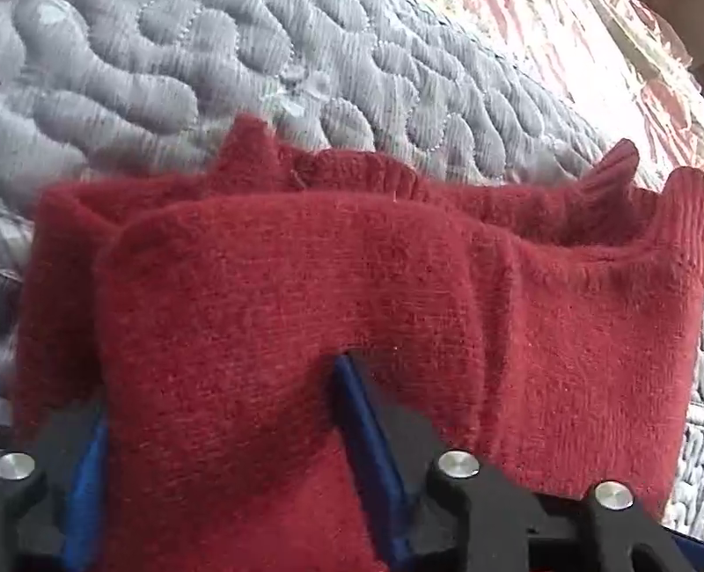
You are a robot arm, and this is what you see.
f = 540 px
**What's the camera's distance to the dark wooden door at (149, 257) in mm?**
Not found.

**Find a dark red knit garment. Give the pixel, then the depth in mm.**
(324, 329), 117mm

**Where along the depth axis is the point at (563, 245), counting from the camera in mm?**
205mm.

